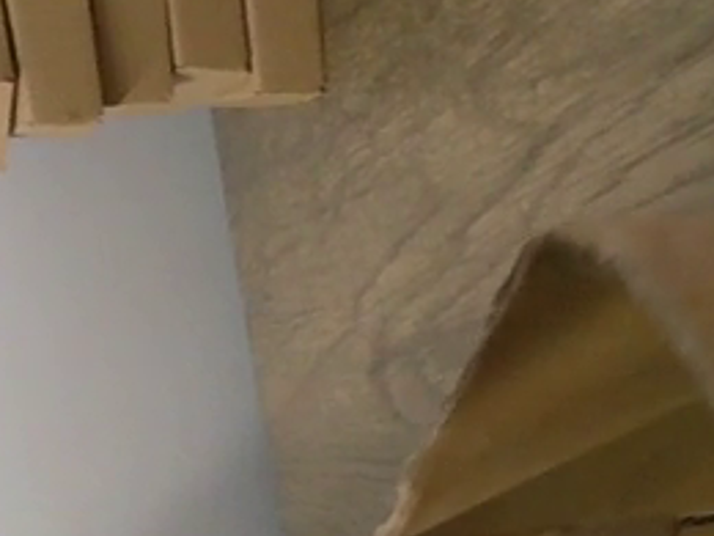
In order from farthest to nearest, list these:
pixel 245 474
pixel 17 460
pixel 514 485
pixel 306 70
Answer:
pixel 245 474 > pixel 17 460 > pixel 306 70 > pixel 514 485

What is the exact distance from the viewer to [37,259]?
0.70m

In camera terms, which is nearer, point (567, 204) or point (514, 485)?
point (514, 485)

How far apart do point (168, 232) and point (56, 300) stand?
0.09 metres

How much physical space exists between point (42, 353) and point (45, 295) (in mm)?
38

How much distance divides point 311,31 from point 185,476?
1.124ft

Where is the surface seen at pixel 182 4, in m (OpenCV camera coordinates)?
(-0.073, -0.108, 0.459)

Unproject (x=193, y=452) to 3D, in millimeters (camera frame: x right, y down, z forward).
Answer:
(-110, 124, 710)

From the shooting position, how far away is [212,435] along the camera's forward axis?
0.72 meters

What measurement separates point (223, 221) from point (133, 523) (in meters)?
0.22

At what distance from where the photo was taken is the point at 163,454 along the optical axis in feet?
2.31

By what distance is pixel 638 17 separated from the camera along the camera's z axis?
10.89 inches

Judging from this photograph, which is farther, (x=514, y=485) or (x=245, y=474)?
(x=245, y=474)

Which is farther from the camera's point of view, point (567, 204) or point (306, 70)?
point (306, 70)

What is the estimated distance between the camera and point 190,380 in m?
0.72

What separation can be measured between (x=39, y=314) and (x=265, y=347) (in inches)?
6.45

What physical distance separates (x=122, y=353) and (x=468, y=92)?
16.10 inches

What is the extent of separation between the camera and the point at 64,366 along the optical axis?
69.3 centimetres

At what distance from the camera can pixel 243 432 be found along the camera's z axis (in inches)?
28.47

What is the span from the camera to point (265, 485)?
2.369ft

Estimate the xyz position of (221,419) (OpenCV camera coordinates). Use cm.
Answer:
(-9.3, 10.3, 72.0)

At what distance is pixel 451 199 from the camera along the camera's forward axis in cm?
38.4

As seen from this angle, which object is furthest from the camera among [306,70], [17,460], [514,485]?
[17,460]
